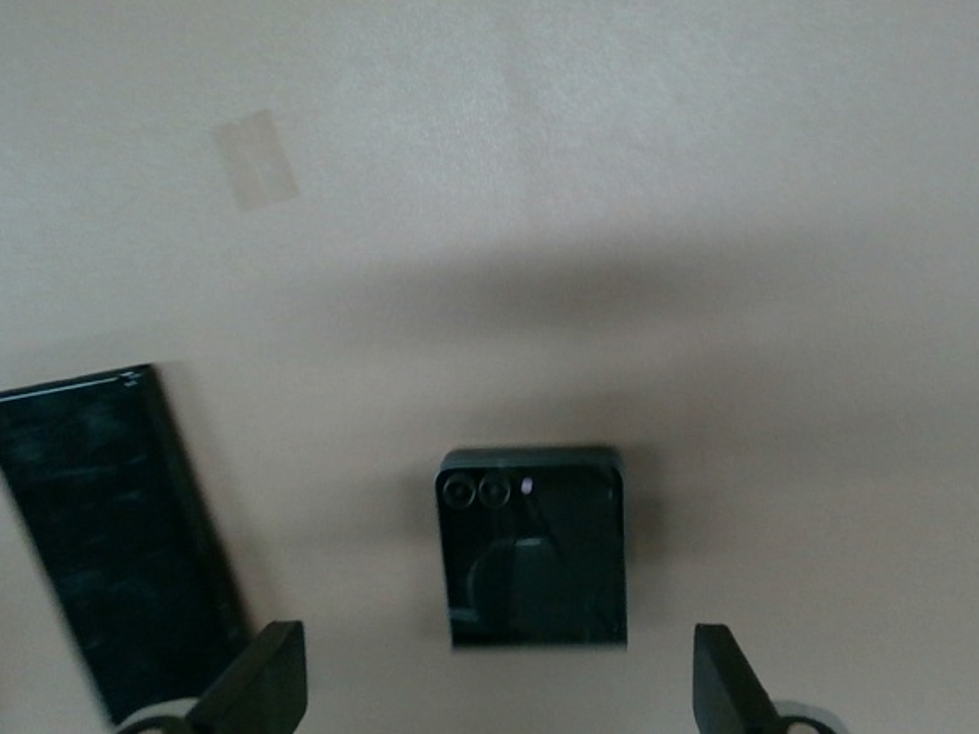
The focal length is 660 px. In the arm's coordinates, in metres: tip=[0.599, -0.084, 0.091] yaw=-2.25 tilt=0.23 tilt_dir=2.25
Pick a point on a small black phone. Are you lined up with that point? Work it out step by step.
Small black phone: at (531, 517)
Going straight down, the gripper lands at: (522, 498)
Offset right in the image ≈ 0.003 m
Offset up in the image ≈ -0.008 m
Image right, in the arm's axes = (cos(yaw), sin(yaw)) = (cos(-2.25), sin(-2.25)) = (-0.628, -0.778)
Image up, in the arm's axes = (-sin(yaw), cos(yaw)) = (0.778, -0.628)
Move = offset right * image right + offset up * image up = 0.003 * (-0.628, -0.778) + (-0.008) * (0.778, -0.628) = (-0.008, 0.003) m
New position = tip + move = (0.599, -0.084) + (-0.008, 0.003) = (0.591, -0.081) m
Distance to move = sqrt((-0.008)^2 + 0.003^2) = 0.009 m
Lined up (within 0.02 m)? 0.009 < 0.02, so yes
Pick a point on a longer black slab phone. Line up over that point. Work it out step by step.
Longer black slab phone: at (89, 451)
Going straight down, the gripper lands at: (522, 498)
Offset right in the image ≈ -0.170 m
Offset up in the image ≈ 0.012 m
Image right, in the arm's axes = (cos(yaw), sin(yaw)) = (cos(-2.25), sin(-2.25)) = (-0.628, -0.778)
Image up, in the arm's axes = (-sin(yaw), cos(yaw)) = (0.778, -0.628)
Move = offset right * image right + offset up * image up = -0.170 * (-0.628, -0.778) + 0.012 * (0.778, -0.628) = (0.116, 0.125) m
New position = tip + move = (0.599, -0.084) + (0.116, 0.125) = (0.715, 0.041) m
Distance to move = sqrt(0.116^2 + 0.125^2) = 0.171 m
Lined up before moving (within 0.02 m)? 0.171 >= 0.02, so no
